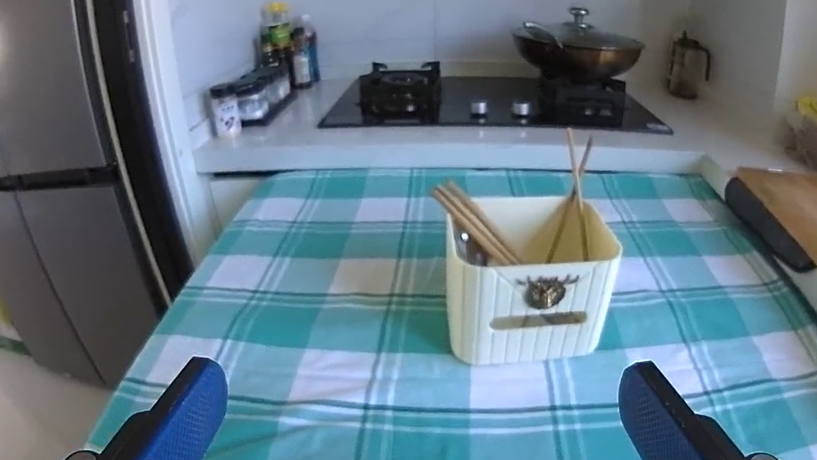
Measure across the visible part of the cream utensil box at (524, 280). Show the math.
Physical span: about 15.9 cm
Opposite edges: (446, 282), (615, 279)
Span in pixels = sqrt((615 - 446)^2 + (282 - 279)^2) = 169 px
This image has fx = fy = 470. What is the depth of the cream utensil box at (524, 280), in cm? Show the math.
Distance = focal length * physical span / span in pixels = 470 * 15.9 / 169 = 44.2 cm
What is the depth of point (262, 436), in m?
0.385
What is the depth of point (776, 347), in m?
0.430
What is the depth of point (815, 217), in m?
0.531
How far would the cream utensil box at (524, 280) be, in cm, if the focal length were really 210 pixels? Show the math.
Distance = focal length * physical span / span in pixels = 210 * 15.9 / 169 = 19.8 cm
